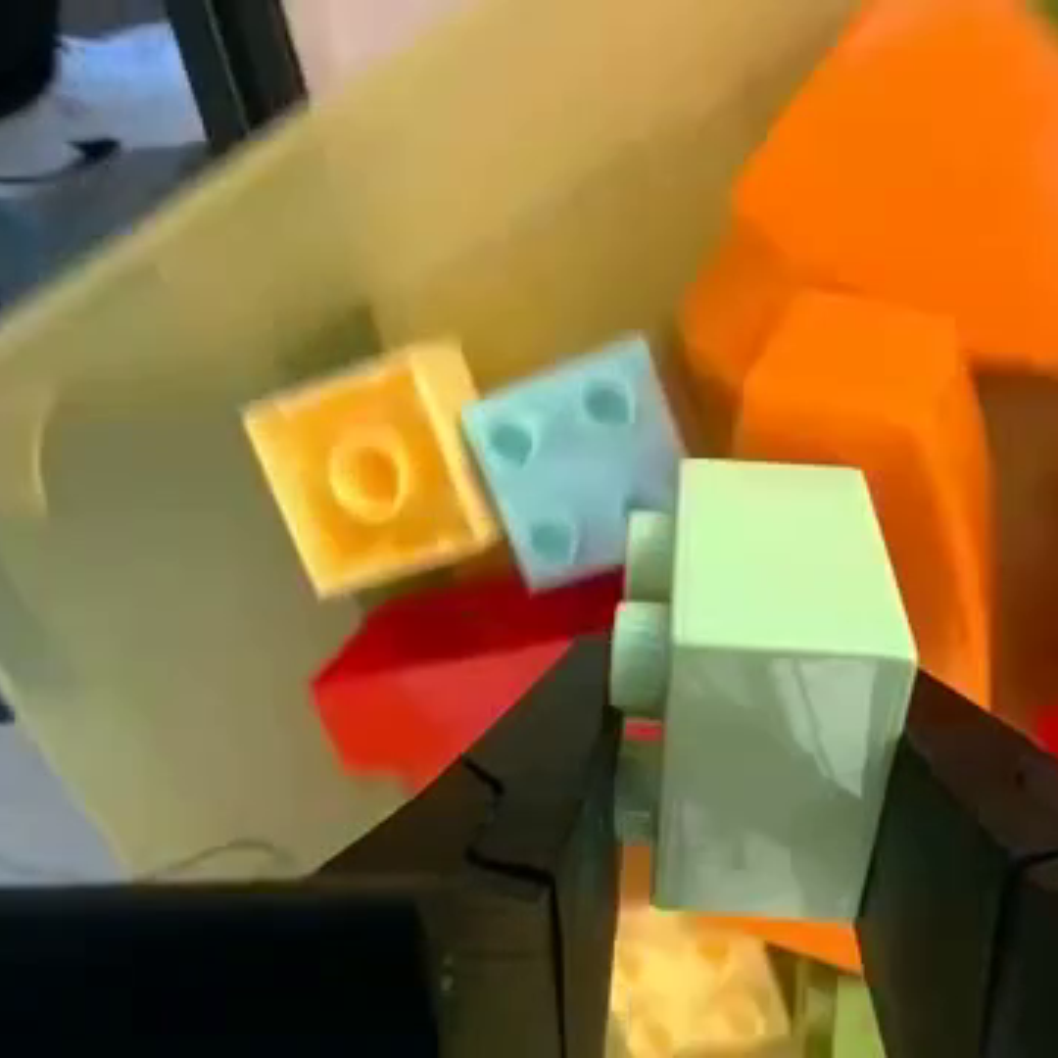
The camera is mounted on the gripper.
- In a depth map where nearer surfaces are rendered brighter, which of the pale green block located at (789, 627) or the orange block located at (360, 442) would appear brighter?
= the pale green block
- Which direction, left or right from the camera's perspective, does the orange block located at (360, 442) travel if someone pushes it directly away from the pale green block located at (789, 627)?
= left
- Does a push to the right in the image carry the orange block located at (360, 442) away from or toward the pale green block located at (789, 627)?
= toward
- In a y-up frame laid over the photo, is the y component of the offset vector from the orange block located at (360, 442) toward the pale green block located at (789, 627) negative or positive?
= negative
